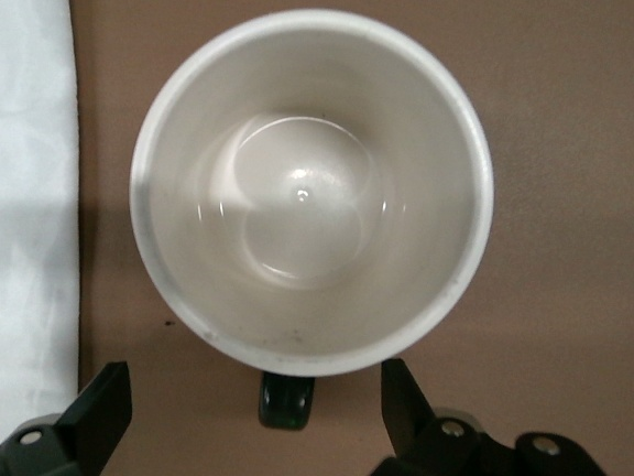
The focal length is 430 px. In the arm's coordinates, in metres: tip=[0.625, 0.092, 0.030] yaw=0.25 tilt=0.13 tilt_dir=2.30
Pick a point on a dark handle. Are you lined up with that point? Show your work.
Dark handle: at (285, 396)
Where the gripper would land: (256, 368)
Gap right in the image ≈ 0.013 m
Gap up in the image ≈ 0.002 m
Image right, in the arm's axes = (cos(yaw), sin(yaw)) = (cos(0.25), sin(0.25)) = (0.969, 0.247)
Image up, in the arm's axes = (-sin(yaw), cos(yaw)) = (-0.247, 0.969)
Move = gap right · image right + gap up · image up = 0.013 · (0.969, 0.247) + 0.002 · (-0.247, 0.969) = (0.012, 0.005) m
Target = tip + move = (0.625, 0.092) + (0.012, 0.005) = (0.637, 0.097) m
Distance to move = √(0.012² + 0.005²) = 0.013 m
Lined up (within 0.02 m)? 0.013 < 0.02, so yes
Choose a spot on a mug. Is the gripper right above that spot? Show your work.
Mug: at (312, 172)
Where the gripper would land: (256, 368)
Gap right in the image ≈ 0.023 m
Gap up in the image ≈ 0.078 m
Image right, in the arm's axes = (cos(yaw), sin(yaw)) = (cos(0.25), sin(0.25)) = (0.969, 0.247)
Image up, in the arm's axes = (-sin(yaw), cos(yaw)) = (-0.247, 0.969)
Move = gap right · image right + gap up · image up = 0.023 · (0.969, 0.247) + 0.078 · (-0.247, 0.969) = (0.003, 0.081) m
Target = tip + move = (0.625, 0.092) + (0.003, 0.081) = (0.628, 0.173) m
Distance to move = √(0.003² + 0.081²) = 0.081 m
Lined up (within 0.02 m)? 0.081 ≥ 0.02, so no
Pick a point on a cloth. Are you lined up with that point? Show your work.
Cloth: at (3, 133)
Where the gripper would land: (256, 368)
Gap right in the image ≈ -0.116 m
Gap up in the image ≈ 0.098 m
Image right, in the arm's axes = (cos(yaw), sin(yaw)) = (cos(0.25), sin(0.25)) = (0.969, 0.247)
Image up, in the arm's axes = (-sin(yaw), cos(yaw)) = (-0.247, 0.969)
Move = gap right · image right + gap up · image up = -0.116 · (0.969, 0.247) + 0.098 · (-0.247, 0.969) = (-0.137, 0.066) m
Target = tip + move = (0.625, 0.092) + (-0.137, 0.066) = (0.488, 0.158) m
Distance to move = √((-0.137)² + 0.066²) = 0.152 m
Lined up (within 0.02 m)? 0.152 ≥ 0.02, so no
